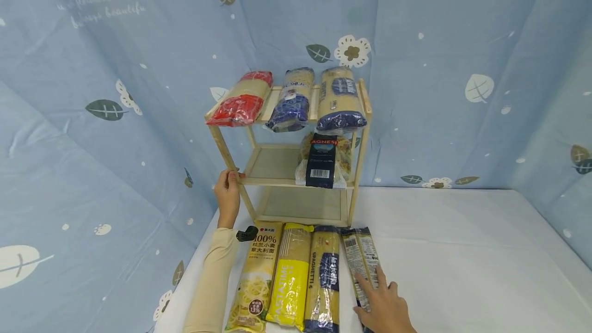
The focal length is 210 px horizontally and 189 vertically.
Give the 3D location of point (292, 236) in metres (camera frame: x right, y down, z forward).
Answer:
(-0.017, 0.221, 0.610)

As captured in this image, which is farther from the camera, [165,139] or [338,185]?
[165,139]

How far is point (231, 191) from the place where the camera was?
49.9 cm

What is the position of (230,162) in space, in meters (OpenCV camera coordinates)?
(-0.159, -0.009, 0.500)

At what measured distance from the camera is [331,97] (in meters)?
0.379

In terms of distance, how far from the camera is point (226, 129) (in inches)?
27.83

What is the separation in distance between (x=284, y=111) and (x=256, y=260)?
0.454 metres

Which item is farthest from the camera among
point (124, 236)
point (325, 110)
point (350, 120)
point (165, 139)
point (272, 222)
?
point (272, 222)

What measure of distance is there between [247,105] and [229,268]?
35.2 cm

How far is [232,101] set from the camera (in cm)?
36.4

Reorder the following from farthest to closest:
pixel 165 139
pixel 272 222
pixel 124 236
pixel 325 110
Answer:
pixel 272 222 > pixel 165 139 > pixel 124 236 > pixel 325 110

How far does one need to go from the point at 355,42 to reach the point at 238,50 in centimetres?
27.3

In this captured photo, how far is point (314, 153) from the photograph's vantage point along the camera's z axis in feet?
1.654

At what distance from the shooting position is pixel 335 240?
1.945ft

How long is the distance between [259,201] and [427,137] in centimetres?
56.3

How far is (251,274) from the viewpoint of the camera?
545 millimetres

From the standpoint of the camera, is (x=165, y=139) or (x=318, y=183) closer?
(x=318, y=183)

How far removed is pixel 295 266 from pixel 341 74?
524 millimetres

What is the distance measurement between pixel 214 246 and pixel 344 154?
1.200 feet

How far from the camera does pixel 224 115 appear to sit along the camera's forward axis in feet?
1.136

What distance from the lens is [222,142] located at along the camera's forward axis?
1.504ft

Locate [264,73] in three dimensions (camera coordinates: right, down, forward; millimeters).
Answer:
(-80, -244, 503)
